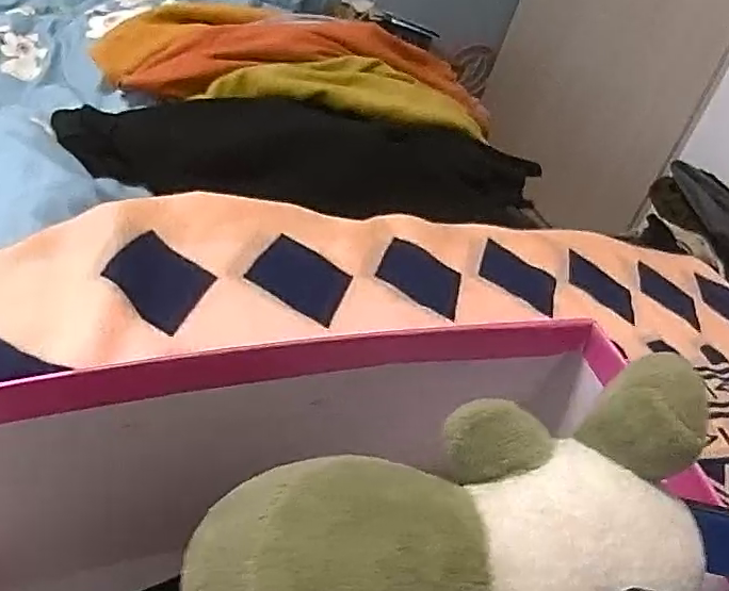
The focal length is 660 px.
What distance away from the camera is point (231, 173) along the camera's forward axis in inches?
25.34

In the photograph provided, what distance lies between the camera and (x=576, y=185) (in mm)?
2051

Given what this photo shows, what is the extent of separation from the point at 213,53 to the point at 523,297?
1.786 ft

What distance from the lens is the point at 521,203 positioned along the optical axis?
781 mm

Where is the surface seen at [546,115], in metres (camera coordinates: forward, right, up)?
(2.157, 0.609, 0.645)

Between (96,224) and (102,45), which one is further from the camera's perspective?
(102,45)

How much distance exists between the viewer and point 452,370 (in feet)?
0.687

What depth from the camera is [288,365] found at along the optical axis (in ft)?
0.585

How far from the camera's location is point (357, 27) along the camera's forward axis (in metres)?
0.856

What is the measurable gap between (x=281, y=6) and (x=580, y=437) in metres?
1.406

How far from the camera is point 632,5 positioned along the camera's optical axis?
5.822 feet

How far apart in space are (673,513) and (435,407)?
0.102 metres

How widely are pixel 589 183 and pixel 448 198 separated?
1.459 m

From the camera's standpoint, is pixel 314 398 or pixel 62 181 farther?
pixel 62 181

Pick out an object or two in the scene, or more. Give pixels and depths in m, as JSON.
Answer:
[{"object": "open pink box", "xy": [97, 399], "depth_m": 0.155}]

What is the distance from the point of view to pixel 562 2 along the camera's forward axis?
2041mm

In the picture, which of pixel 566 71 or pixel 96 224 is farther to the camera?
pixel 566 71

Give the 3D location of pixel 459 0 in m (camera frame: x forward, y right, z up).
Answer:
(2.176, 0.329, 1.078)
